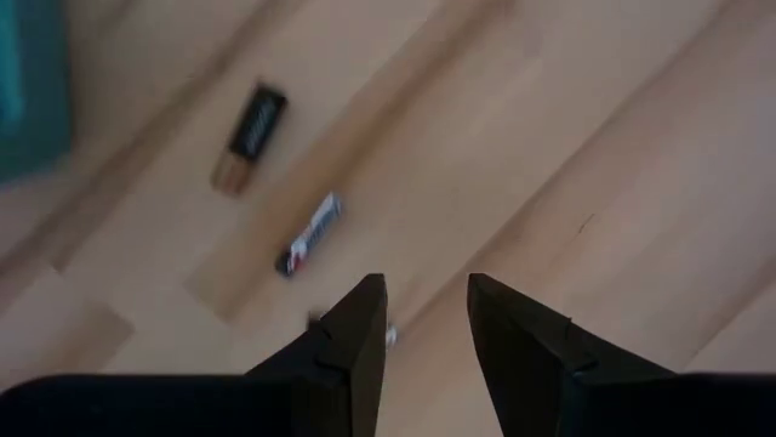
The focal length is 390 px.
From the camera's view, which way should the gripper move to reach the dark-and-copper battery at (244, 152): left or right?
Left.
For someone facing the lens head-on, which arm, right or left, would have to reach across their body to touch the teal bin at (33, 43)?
Left.
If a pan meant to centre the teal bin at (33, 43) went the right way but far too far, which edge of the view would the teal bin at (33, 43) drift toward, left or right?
Right.
